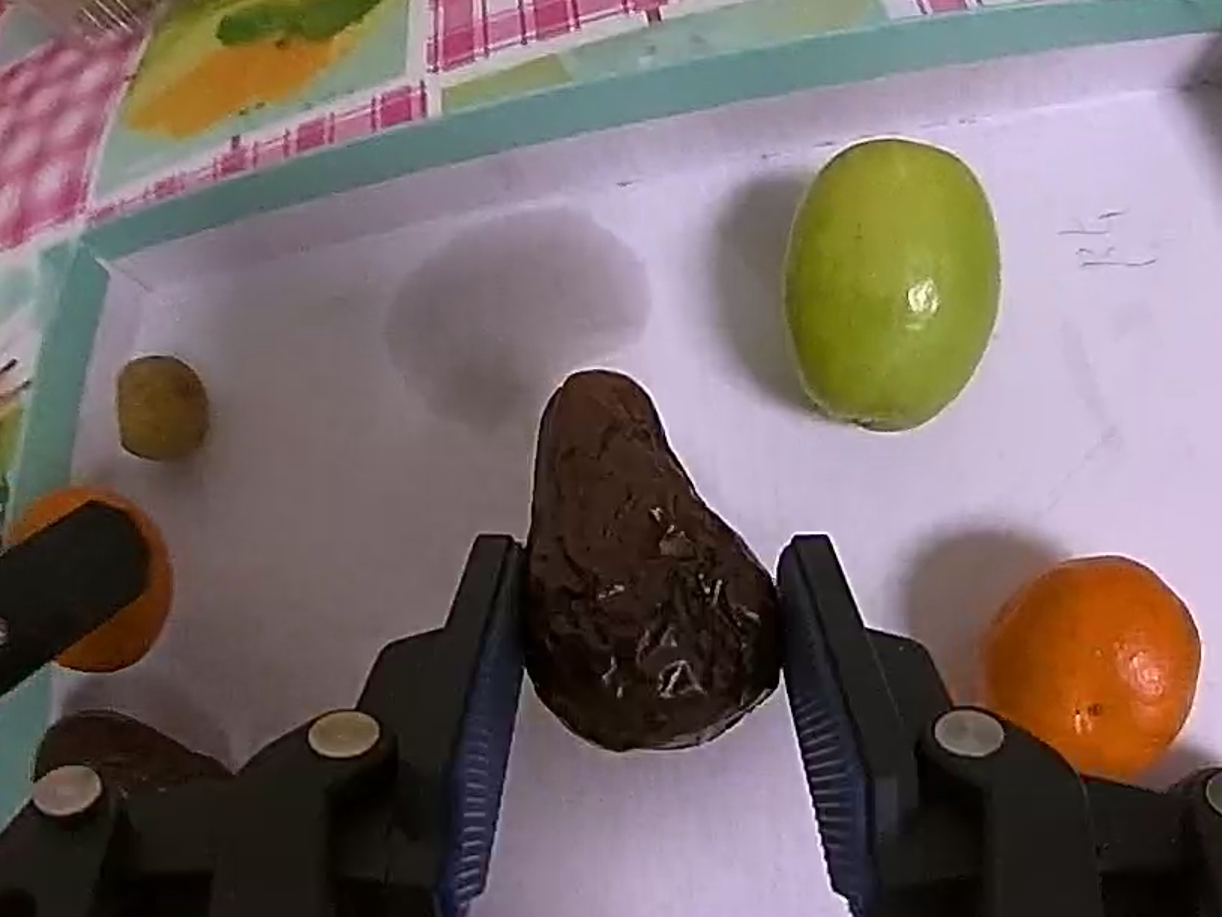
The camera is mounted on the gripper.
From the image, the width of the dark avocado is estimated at 2.9 cm.
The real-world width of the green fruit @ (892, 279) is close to 3.7 cm.
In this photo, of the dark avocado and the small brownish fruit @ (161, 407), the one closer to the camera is the dark avocado.
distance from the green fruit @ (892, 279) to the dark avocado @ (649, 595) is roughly 6.7 cm
